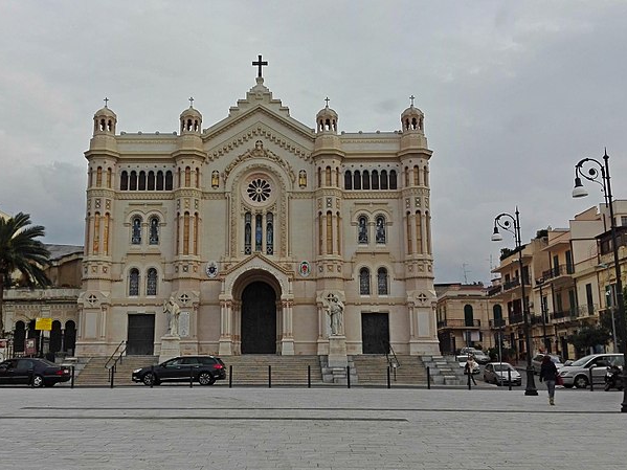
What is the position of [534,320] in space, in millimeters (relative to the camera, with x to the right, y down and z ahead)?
(18695, 7276, 59699)

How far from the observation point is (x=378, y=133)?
46.7 m

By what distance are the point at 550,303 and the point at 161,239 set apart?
32102 mm

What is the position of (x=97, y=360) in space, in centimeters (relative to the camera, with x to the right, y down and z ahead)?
(-1302, 759, 4121)

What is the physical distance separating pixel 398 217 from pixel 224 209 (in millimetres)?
11352

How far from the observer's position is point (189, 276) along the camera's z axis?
4307 centimetres

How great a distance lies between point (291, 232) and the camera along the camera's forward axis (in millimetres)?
44984

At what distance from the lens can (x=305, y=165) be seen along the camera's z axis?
4587 centimetres

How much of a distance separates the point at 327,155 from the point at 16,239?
66.4 ft

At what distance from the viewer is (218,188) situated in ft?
149

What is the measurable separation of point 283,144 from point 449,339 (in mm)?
39464

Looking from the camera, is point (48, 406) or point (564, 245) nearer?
point (48, 406)

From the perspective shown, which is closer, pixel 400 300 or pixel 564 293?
pixel 400 300

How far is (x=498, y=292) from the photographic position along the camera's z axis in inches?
2721

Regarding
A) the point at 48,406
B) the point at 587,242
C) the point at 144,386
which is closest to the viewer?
the point at 48,406

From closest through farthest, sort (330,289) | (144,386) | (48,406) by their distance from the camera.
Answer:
(48,406) < (144,386) < (330,289)

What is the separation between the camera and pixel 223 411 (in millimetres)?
18263

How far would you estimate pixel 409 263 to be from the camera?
144 ft

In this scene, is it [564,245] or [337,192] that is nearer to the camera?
[337,192]

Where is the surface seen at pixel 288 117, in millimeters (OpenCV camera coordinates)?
(-1698, -7890, 46535)

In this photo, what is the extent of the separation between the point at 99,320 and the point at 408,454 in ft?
114

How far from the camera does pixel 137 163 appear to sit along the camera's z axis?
45812 mm

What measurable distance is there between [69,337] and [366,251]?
68.2 feet
